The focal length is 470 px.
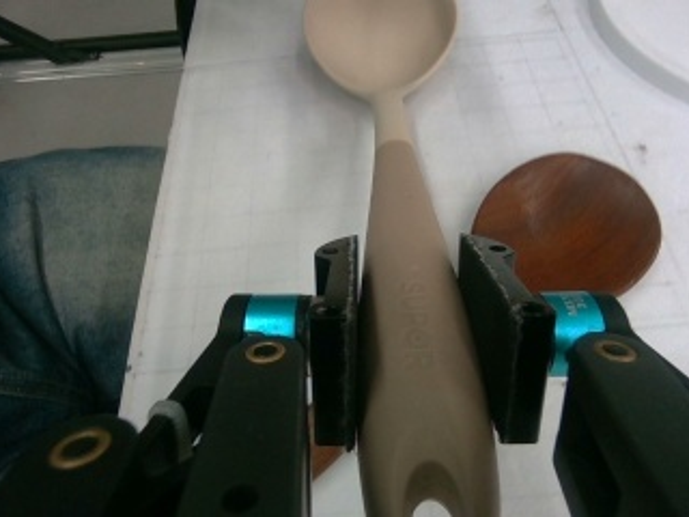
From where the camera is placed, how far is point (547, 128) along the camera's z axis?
0.253 metres

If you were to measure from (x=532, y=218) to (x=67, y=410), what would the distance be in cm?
30.7

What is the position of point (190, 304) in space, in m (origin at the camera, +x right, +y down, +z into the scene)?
(-0.070, 0.021, 0.217)

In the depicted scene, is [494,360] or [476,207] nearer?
[494,360]

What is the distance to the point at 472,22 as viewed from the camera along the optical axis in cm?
30.5

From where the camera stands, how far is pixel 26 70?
1421 mm

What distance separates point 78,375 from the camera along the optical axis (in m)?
0.326

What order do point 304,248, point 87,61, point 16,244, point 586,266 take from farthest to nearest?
1. point 87,61
2. point 16,244
3. point 304,248
4. point 586,266

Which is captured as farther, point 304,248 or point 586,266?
point 304,248

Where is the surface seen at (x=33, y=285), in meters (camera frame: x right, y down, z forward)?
(-0.209, 0.018, 0.320)

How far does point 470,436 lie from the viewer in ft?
0.229

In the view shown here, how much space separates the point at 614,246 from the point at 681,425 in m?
0.172

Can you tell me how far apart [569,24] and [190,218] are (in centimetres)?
26.6

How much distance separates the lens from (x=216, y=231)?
23.7cm

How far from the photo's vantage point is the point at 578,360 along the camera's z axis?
2.61 inches

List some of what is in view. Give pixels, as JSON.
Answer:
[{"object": "beige spoon", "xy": [401, 227]}]

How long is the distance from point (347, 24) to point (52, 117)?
132.9 cm

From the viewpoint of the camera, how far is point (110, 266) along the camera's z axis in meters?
0.327
